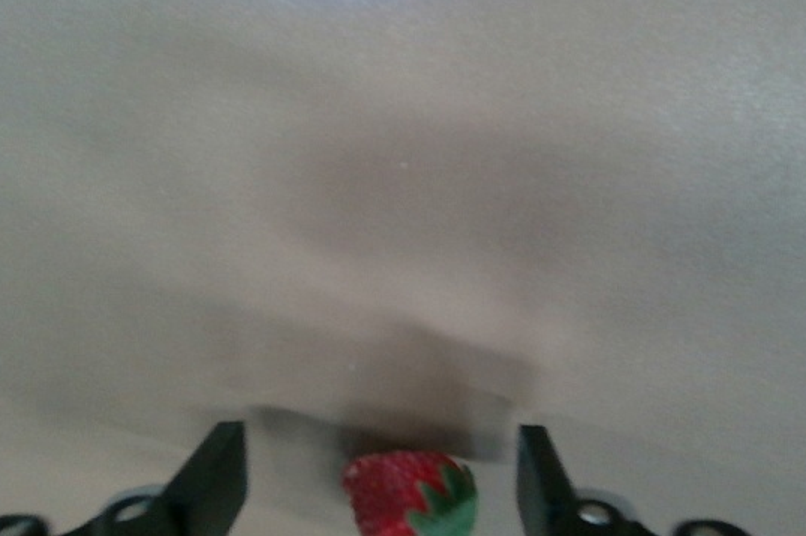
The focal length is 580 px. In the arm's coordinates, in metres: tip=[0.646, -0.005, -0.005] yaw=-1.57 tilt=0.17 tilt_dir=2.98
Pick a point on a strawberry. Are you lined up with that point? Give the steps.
Strawberry: at (412, 496)
Going straight down, the gripper lands at: (386, 446)
Error right in the picture ≈ 0.008 m
Error up in the picture ≈ 0.003 m
Picture right, in the arm's axes = (cos(yaw), sin(yaw)) = (cos(-1.57), sin(-1.57)) = (0.001, -1.000)
Picture up, in the arm's axes = (-sin(yaw), cos(yaw)) = (1.000, 0.001)
Move = error right × picture right + error up × picture up = 0.008 × (0.001, -1.000) + 0.003 × (1.000, 0.001) = (0.003, -0.008) m
Goal = tip + move = (0.646, -0.005) + (0.003, -0.008) = (0.649, -0.013) m
Length of the move = √(0.003² + (-0.008)²) = 0.009 m
Lined up (within 0.02 m)? 0.009 < 0.02, so yes
